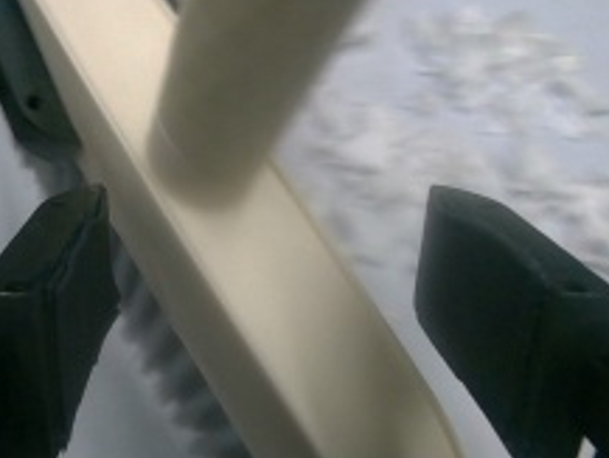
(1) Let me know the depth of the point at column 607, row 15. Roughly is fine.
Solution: Roughly 37 cm
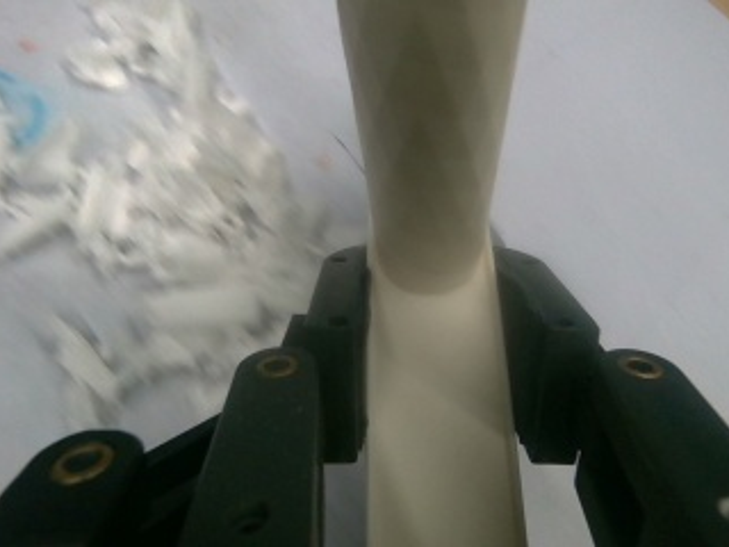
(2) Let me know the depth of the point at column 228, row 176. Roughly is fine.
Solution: Roughly 18 cm
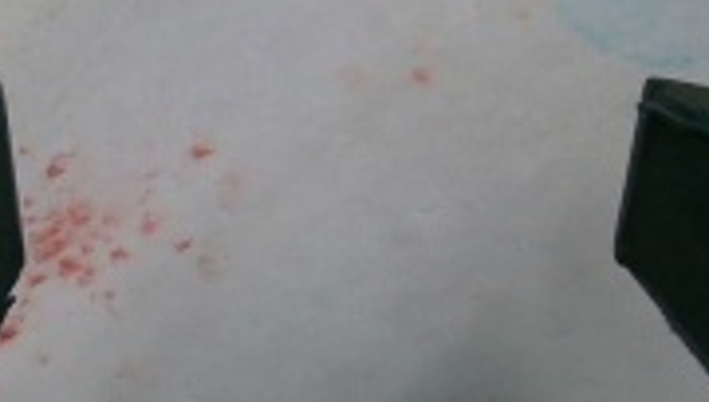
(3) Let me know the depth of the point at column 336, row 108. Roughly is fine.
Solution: Roughly 17 cm
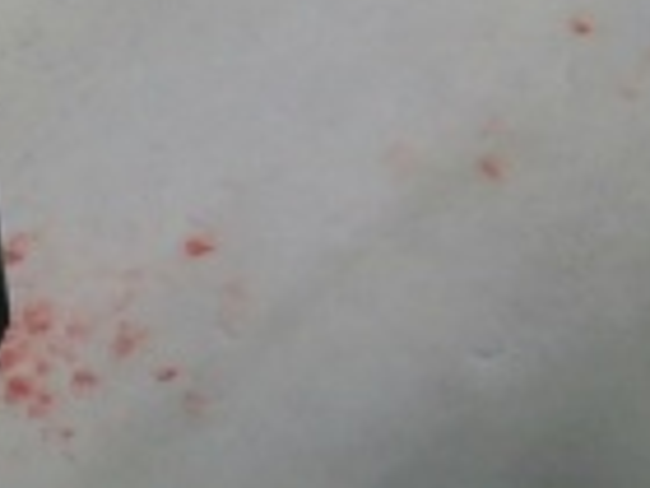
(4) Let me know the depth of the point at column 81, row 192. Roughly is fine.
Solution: Roughly 17 cm
